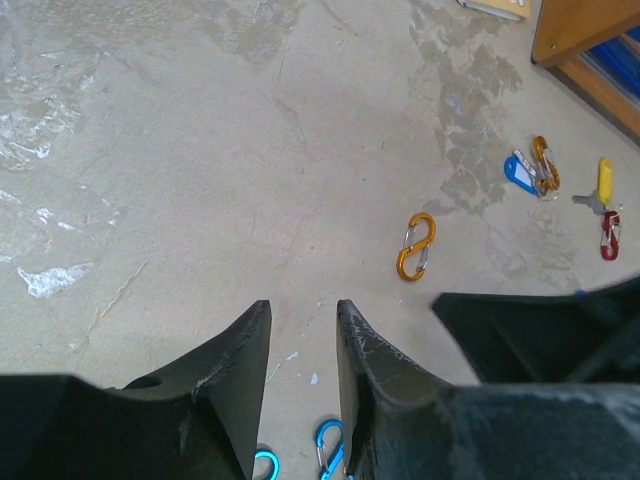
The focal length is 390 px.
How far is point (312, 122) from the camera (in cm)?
25.6
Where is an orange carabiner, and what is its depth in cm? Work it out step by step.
Location: (410, 249)
Edge pixels: (406, 279), (427, 214)
Apparent size = sqrt((427 - 406)^2 + (279 - 214)^2) = 68 px
Physical size: about 5.2 cm
Distance from the camera = focal length * physical size / apparent size = 390 * 5.2 / 68 = 29.8 cm
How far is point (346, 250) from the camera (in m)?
0.262
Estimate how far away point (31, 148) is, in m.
0.189
